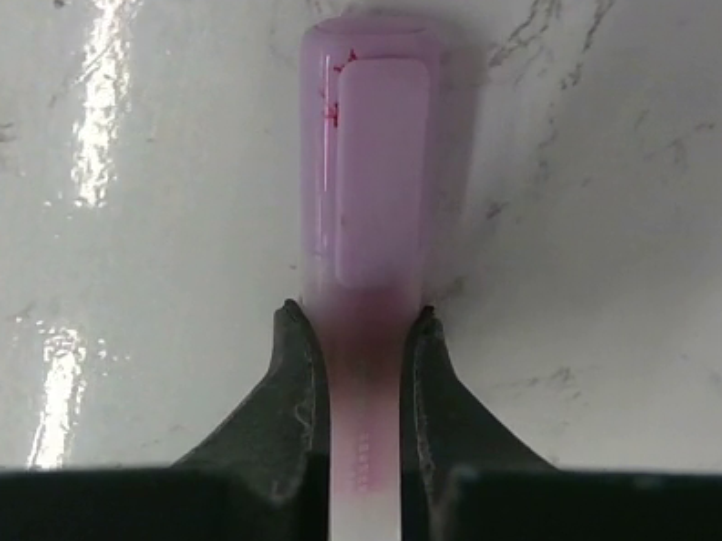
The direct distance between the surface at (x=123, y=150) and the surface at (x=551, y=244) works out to nine centimetres.
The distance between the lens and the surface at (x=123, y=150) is fourteen centimetres.
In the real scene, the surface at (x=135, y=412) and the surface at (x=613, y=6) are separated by fourteen centimetres, point to point.
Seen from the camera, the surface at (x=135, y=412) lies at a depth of eighteen centimetres.
